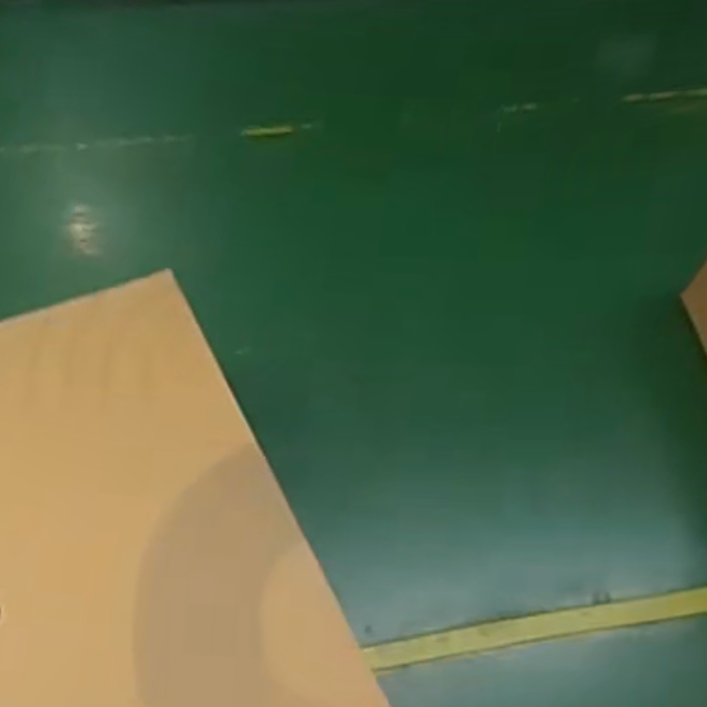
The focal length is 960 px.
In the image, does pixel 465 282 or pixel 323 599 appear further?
pixel 465 282

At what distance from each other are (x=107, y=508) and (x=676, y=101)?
0.70 m

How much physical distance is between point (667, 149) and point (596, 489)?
1.227ft

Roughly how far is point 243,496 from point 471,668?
0.695 ft

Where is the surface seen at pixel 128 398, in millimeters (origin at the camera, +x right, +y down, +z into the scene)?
(-125, 26, 529)

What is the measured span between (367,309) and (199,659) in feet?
1.21

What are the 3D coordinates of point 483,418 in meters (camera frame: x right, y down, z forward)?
(0.093, 0.049, 0.710)

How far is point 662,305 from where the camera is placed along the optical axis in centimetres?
79.6

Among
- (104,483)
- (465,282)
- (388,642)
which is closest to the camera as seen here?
(104,483)

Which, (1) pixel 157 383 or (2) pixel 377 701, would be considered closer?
(2) pixel 377 701

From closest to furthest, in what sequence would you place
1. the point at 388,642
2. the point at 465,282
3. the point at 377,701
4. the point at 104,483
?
the point at 377,701, the point at 104,483, the point at 388,642, the point at 465,282

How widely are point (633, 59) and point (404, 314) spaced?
404mm

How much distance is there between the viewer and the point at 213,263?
76.3cm

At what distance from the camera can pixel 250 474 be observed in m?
0.51

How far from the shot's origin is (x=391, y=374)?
2.399 ft

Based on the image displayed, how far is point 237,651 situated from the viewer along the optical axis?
17.95 inches

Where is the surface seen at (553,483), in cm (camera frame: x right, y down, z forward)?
(13.9, 9.2, 68.1)

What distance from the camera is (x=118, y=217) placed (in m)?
0.77

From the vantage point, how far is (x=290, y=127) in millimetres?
840

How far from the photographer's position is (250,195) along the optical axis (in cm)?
80.8

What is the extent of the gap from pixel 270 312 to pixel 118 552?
30.5 centimetres

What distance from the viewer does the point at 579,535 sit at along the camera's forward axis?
663mm
